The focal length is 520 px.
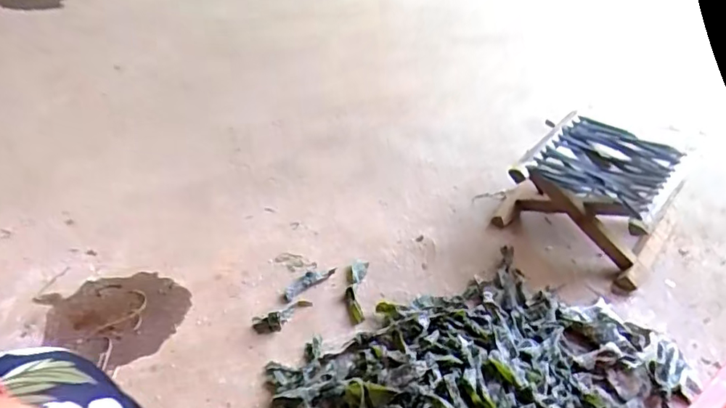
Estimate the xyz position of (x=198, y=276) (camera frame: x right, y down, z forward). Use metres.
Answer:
(-0.264, 0.117, 0.838)

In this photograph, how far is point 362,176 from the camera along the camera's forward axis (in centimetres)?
106.0

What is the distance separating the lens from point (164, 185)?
3.318 feet

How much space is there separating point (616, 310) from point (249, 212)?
629mm

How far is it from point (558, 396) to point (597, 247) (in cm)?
36.0

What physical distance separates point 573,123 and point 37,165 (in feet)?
3.405

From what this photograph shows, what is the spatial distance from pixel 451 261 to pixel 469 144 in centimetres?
31.0

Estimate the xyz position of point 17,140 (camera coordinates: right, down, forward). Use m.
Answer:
(-0.701, -0.129, 1.059)

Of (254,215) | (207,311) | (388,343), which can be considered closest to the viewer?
(388,343)

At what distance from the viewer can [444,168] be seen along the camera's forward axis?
1078mm

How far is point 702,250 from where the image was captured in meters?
0.916

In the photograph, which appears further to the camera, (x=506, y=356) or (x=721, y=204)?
(x=721, y=204)

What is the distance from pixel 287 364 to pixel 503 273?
372 mm

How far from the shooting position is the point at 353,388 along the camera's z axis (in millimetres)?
629

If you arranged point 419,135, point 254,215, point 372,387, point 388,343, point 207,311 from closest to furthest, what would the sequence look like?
point 372,387 → point 388,343 → point 207,311 → point 254,215 → point 419,135

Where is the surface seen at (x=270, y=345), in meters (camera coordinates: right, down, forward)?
(-0.130, 0.200, 0.735)

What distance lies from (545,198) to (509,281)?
17.8 cm

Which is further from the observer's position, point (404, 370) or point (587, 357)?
point (587, 357)

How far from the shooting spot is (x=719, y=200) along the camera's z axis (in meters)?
1.023

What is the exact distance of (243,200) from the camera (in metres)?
0.965

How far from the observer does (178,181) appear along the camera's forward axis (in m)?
1.055

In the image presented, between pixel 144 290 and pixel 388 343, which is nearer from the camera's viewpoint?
pixel 388 343

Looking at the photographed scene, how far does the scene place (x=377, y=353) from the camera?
27.07 inches
